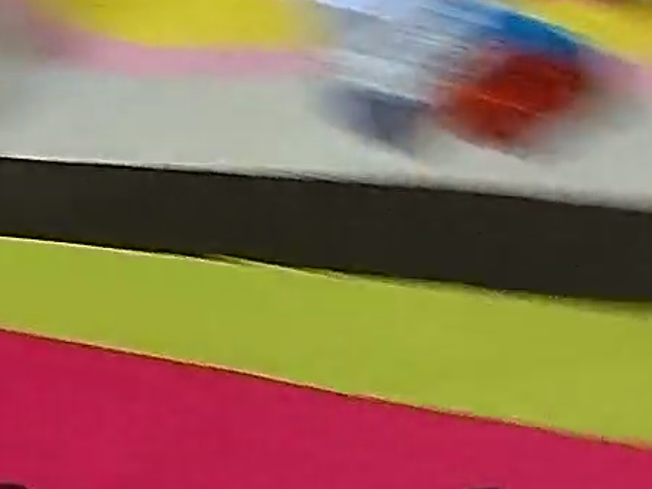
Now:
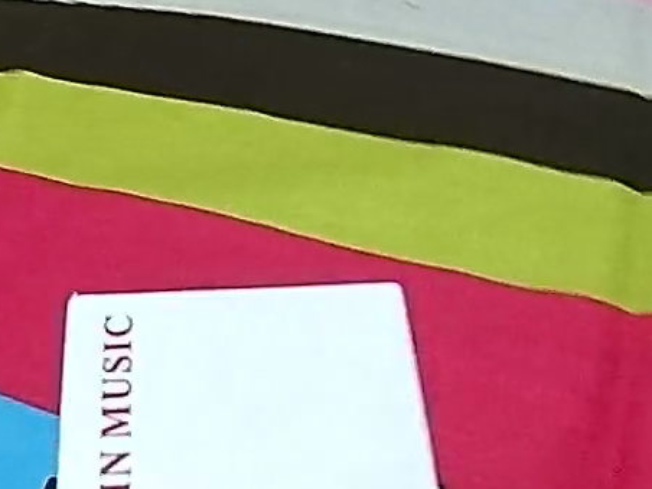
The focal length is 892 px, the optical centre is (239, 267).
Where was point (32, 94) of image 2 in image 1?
[268, 285]
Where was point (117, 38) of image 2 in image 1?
[335, 214]
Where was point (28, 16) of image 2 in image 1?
[242, 193]
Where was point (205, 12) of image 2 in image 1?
[416, 176]
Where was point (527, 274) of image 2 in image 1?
out of view
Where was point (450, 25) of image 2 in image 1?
out of view
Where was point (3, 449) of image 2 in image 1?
out of view
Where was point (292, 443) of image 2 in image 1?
out of view
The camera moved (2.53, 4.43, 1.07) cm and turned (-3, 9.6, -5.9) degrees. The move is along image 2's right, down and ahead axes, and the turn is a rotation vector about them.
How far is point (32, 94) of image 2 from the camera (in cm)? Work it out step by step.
Same point in image 1: (268, 285)
Lens distortion: too large to triangulate
Depth ≈ 27.6 cm
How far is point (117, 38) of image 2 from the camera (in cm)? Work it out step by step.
Same point in image 1: (335, 214)
Lens distortion: too large to triangulate
Depth ≈ 29.4 cm
